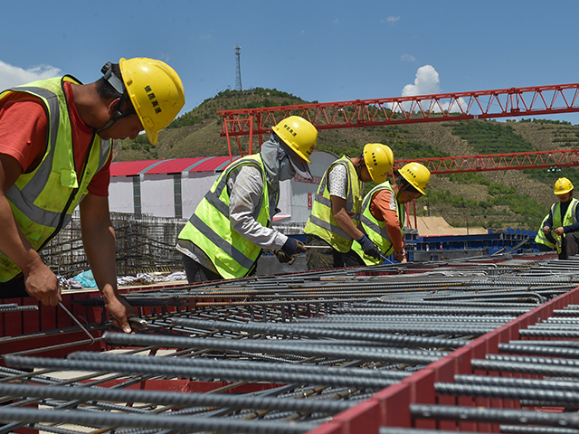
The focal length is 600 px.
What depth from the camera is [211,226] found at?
4440 mm

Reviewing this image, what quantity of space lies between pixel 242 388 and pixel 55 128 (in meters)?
1.56

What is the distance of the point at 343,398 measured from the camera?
5.34ft

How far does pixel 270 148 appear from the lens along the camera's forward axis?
4.82m

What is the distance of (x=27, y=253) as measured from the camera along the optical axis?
2234mm

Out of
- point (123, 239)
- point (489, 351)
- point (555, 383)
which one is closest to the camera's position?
point (555, 383)

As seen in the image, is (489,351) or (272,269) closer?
(489,351)

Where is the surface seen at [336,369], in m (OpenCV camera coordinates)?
(0.09, 0.28, 1.11)

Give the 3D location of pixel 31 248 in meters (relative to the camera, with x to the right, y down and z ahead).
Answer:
(-0.97, 0.12, 2.27)

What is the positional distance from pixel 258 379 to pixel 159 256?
68.4 feet

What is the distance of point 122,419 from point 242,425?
19 centimetres

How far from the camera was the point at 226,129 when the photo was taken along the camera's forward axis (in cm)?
3634

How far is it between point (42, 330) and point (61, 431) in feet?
1.80

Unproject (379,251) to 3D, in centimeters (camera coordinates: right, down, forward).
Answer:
(94, 36, 633)

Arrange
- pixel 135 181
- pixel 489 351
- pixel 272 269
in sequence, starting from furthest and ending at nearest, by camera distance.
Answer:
pixel 135 181 → pixel 272 269 → pixel 489 351

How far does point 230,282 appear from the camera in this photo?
12.3 ft

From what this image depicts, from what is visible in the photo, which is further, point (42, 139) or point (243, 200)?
point (243, 200)

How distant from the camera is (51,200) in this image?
8.60 ft

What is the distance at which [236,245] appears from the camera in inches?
175

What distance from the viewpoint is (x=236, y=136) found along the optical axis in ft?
126

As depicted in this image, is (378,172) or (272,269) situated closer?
(378,172)

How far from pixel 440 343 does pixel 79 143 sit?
1928mm

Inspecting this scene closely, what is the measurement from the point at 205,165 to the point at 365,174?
25.0m
